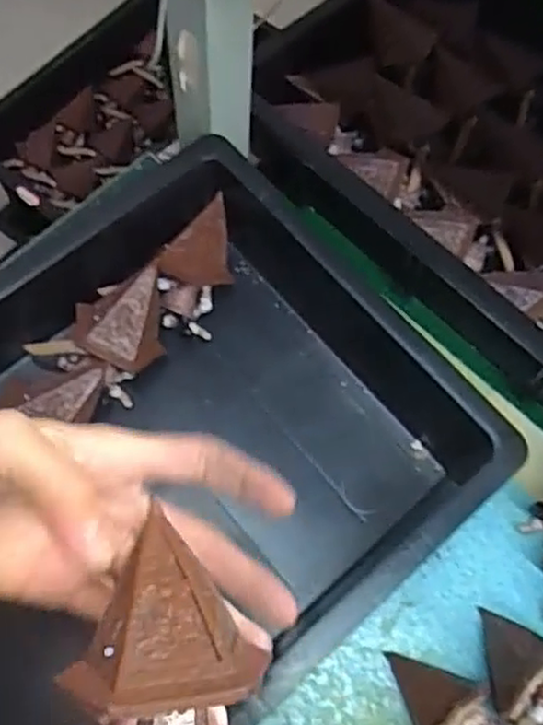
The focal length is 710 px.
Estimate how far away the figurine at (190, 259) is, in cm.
54.6
